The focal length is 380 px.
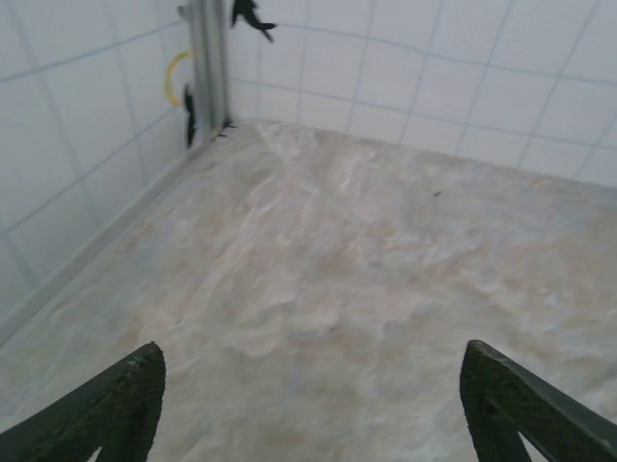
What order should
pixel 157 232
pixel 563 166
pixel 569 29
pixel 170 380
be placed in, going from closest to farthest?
pixel 170 380, pixel 157 232, pixel 569 29, pixel 563 166

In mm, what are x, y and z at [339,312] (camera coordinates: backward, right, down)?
(-282, 24, 59)

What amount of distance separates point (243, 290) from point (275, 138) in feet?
0.829

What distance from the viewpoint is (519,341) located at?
273 mm

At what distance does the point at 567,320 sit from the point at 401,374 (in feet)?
0.485

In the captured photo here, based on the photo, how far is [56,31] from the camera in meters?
0.292

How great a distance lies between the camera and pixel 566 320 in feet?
0.952

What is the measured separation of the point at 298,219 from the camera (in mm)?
361

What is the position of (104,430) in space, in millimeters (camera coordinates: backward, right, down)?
(-70, -38, 37)

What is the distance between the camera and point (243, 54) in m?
0.496

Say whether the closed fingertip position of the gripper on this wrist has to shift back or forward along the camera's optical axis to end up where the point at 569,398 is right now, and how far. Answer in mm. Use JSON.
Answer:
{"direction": "back", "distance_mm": 30}

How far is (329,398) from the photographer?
0.760 ft

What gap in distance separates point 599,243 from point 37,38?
1.693ft

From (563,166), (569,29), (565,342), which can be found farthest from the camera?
(563,166)

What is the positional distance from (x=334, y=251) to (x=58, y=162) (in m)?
0.250

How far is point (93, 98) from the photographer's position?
34.4 cm

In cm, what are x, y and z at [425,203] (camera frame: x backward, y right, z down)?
(-39.6, 12.4, -3.1)

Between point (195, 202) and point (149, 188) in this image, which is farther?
point (149, 188)

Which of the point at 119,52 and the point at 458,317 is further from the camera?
the point at 119,52

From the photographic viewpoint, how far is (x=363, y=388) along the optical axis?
239 mm

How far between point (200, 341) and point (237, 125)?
34.4 centimetres

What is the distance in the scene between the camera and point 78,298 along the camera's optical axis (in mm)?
276

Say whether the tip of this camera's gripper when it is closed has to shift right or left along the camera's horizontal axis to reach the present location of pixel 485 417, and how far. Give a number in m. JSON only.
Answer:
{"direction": "right", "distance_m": 0.038}

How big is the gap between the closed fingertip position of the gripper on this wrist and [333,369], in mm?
162

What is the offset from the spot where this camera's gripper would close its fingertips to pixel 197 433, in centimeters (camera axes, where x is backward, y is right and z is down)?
(-11.6, -6.4, 8.1)

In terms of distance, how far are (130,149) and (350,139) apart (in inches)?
10.42

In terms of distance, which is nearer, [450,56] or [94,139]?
[94,139]
